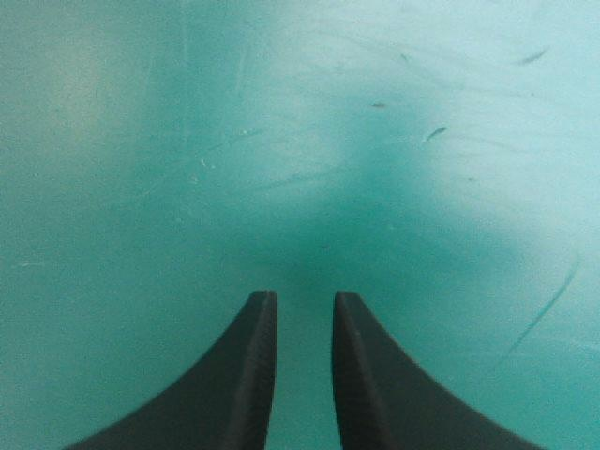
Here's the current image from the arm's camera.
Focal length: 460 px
Work out how much farther the spot at pixel x=33, y=157 lies from the camera than the spot at pixel x=508, y=48 does. Measure in cm. Tell me briefly.
Answer: 3.0cm farther.
Work out how much farther the spot at pixel x=433, y=361 lies from the camera than the spot at pixel x=461, y=437 does. Measure in cm. Tell me briefly.
Answer: 8.9cm farther.
What is the distance between the spot at pixel x=231, y=49 and the spot at pixel x=461, y=437, measured point to point? Measure in cm. Answer in a sentence.
Answer: I get 11.7cm.
What depth would a depth sensor at the camera report for the spot at pixel x=584, y=104? Measure in cm. Answer in a sentence.
Answer: The camera is 12.9cm from the spot at pixel x=584, y=104.
Checking: how far is the spot at pixel x=225, y=110 from my camera right now? Measure in cm. Tell me briefly.
Answer: Somewhere near 14.3cm.
Looking at this photo, what's the depth of the spot at pixel x=231, y=49? Measure in cm. Tell me briefly.
Answer: About 13.9cm from the camera.
How far does the spot at pixel x=225, y=110 sit from the spot at pixel x=33, y=157? Measure in cm. Answer in a sentence.
Answer: That's roughly 7.1cm.
